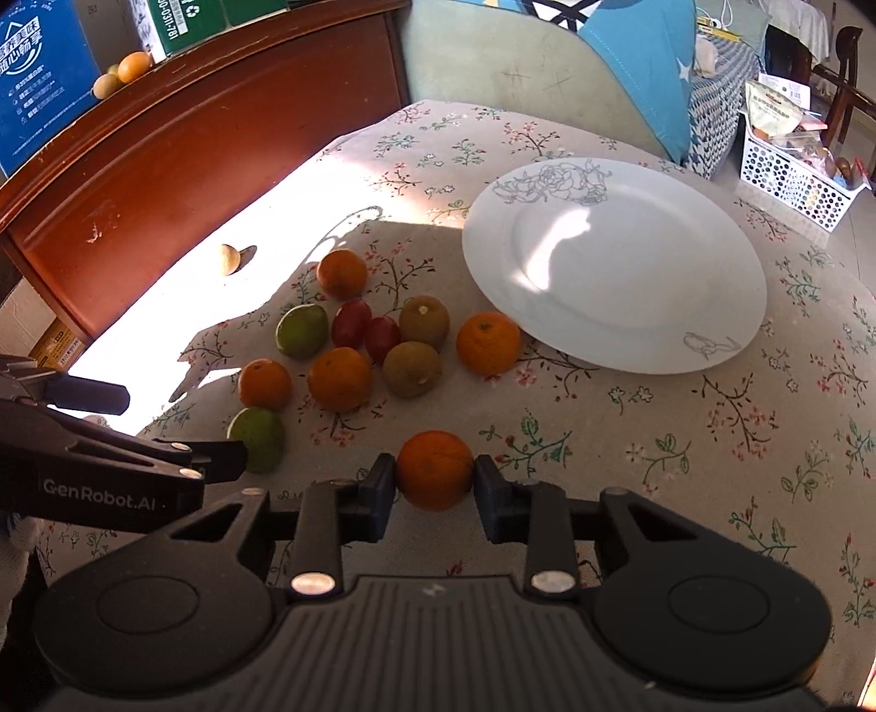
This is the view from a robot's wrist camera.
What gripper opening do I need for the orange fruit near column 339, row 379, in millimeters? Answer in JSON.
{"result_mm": 33}
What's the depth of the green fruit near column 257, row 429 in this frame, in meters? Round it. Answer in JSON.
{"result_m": 0.18}
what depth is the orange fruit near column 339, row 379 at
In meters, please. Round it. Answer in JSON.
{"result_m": 0.19}
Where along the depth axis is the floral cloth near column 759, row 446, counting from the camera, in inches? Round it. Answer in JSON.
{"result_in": 6}
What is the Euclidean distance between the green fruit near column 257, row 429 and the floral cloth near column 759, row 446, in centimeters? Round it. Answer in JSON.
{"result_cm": 26}
